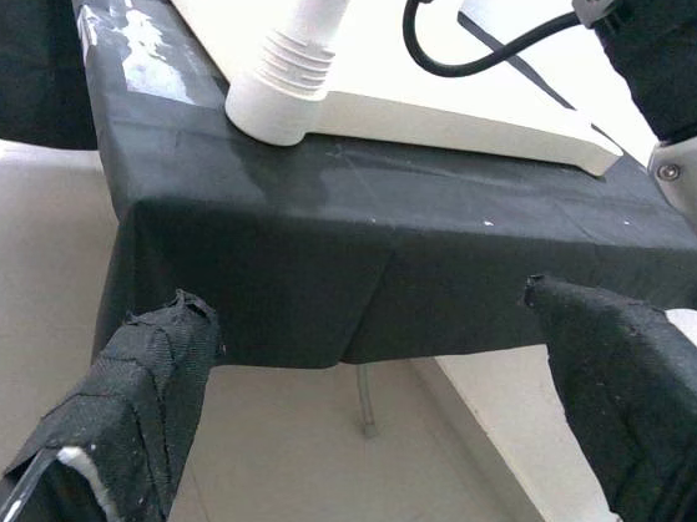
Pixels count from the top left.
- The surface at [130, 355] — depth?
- 7.3 cm
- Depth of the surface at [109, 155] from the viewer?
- 23.7 cm
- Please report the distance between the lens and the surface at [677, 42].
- 13.9 cm
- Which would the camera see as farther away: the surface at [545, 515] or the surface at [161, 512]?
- The surface at [545, 515]
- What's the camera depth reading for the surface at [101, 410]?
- 6.3 cm
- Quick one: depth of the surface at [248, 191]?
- 25.6 cm
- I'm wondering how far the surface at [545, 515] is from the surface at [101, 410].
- 130.4 cm
